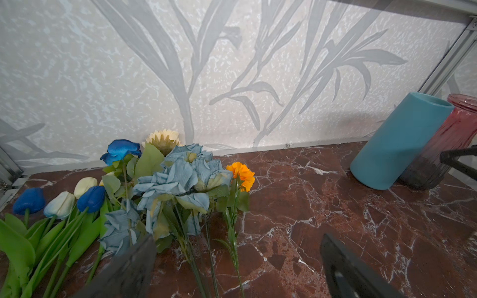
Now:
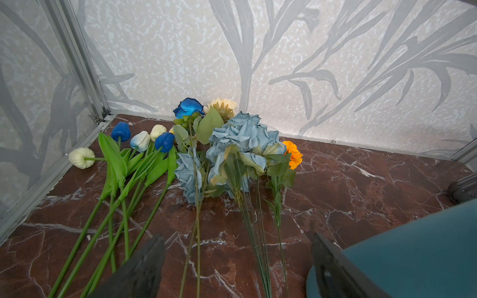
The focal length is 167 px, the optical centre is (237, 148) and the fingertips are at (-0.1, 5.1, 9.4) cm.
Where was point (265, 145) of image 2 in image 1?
[207, 178]
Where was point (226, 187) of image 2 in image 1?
[173, 236]
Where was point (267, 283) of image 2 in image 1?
out of view
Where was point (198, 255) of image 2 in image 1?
out of view
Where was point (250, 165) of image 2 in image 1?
[190, 208]
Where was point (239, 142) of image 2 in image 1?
[167, 191]
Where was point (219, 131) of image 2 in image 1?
[144, 181]
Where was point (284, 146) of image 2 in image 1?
[228, 173]
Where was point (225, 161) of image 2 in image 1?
[162, 210]
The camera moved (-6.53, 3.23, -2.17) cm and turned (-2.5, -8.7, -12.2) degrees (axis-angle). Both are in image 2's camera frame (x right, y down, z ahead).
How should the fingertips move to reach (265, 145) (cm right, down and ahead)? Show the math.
Same point in image 1: (207, 178)
Lens distortion: small
Corrected for the turn = (207, 178) rotated by (2.5, 8.7, 12.2) degrees = (228, 166)
Shift in x = 228 − 265 = -37 px
Pixels from centre = 228 − 237 = -9 px
Depth = (focal length × move right − pixels from centre × move ahead) ÷ shift = (167 × (-6.53) − (-9) × (-2.17)) ÷ (-37) = (-1090.51 − 19.53) ÷ (-37) = -1110.04 ÷ (-37) = 30.0 cm
Right of the camera = (x − centre x) × depth ÷ focal length = (265 − 237) × 30.0 ÷ 167 = 5.0 cm
Down from the camera = (y − centre y) × depth ÷ focal length = (145 − 148) × 30.0 ÷ 167 = -0.5 cm
From the fingertips = (right, down, depth) − fingertips = (5.0, -0.5, 30.0) − (-0.1, 5.1, 9.4) = (5.1, -5.6, 20.6) cm
Between the fingers? no
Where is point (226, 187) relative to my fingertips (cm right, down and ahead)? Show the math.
Same point in image 1: (173, 236)
Lens distortion: small
Corrected for the turn = (173, 236) rotated by (2.5, 8.7, 12.2) degrees = (187, 211)
Shift in x = 187 − 226 = -39 px
Pixels from centre = 187 − 237 = -50 px
Depth = (focal length × move right − pixels from centre × move ahead) ÷ shift = (167 × (-6.53) − (-50) × (-2.17)) ÷ (-39) = (-1090.51 − 108.5) ÷ (-39) = -1199.01 ÷ (-39) = 30.7 cm
Right of the camera ≈ -2.0 cm
Down from the camera ≈ 6.7 cm
From the fingertips = (right, down, depth) − fingertips = (-2.0, 6.7, 30.7) − (-0.1, 5.1, 9.4) = (-1.9, 1.6, 21.3) cm
Between the fingers? no
